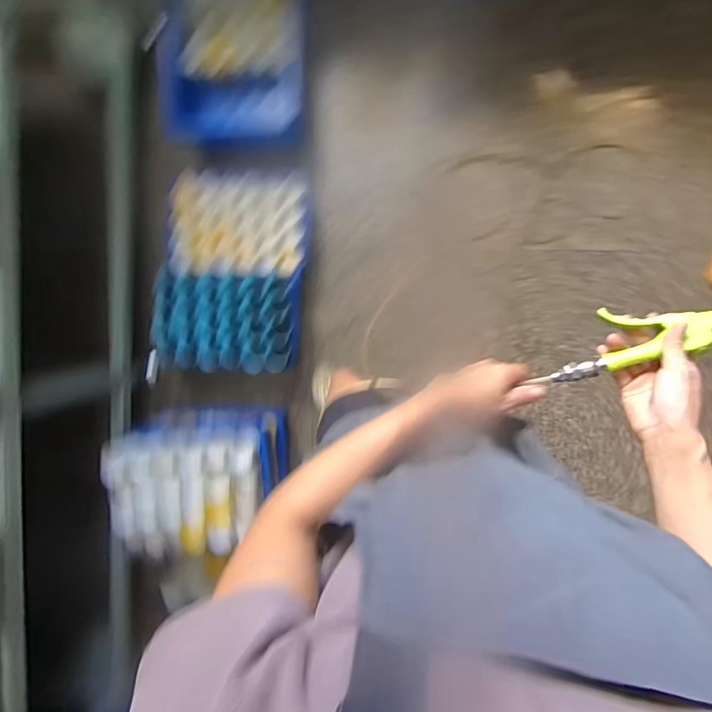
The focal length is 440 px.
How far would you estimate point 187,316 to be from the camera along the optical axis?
48.10 inches

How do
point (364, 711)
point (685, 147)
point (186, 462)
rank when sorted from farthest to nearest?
point (685, 147) > point (186, 462) > point (364, 711)

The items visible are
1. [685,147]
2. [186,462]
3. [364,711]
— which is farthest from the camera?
[685,147]

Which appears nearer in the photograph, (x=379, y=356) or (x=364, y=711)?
(x=364, y=711)

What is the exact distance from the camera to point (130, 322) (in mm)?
1248

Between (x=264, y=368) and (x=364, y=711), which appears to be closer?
(x=364, y=711)

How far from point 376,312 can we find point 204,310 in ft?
1.607

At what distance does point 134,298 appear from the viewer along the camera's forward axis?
4.121ft

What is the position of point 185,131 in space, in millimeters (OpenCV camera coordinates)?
(-479, -630, 1222)

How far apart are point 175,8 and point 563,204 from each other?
122.9 cm

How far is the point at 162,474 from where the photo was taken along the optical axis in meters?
1.035

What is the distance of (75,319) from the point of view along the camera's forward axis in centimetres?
103.1

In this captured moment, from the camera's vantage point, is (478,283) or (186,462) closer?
(186,462)

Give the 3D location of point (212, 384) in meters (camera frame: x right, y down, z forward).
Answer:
(-0.465, 0.091, 1.408)

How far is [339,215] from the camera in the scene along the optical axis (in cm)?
130.2

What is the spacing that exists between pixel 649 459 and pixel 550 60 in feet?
4.515

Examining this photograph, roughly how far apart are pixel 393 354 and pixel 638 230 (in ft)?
2.533

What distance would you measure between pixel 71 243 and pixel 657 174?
5.049 ft

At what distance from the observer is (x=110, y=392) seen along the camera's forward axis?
1.203 meters

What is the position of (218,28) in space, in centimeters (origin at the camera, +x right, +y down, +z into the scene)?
(-37.4, -89.3, 118.8)

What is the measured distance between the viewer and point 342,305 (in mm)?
1316

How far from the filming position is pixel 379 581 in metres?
0.218

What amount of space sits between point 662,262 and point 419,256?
0.679m
